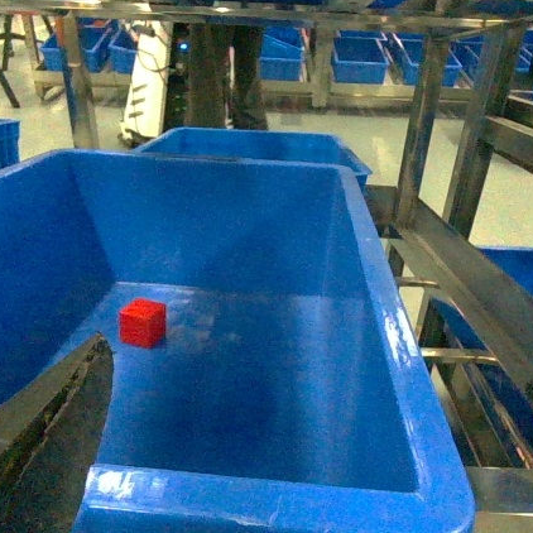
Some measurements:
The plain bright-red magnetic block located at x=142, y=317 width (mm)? Approx. 46 millimeters.
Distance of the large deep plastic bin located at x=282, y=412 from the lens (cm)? Approx. 44.7 centimeters.
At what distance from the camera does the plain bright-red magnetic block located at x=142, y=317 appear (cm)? Approx. 51.1 centimeters.
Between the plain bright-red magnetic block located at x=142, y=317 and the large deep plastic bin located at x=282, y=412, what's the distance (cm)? Approx. 17.1 centimeters.
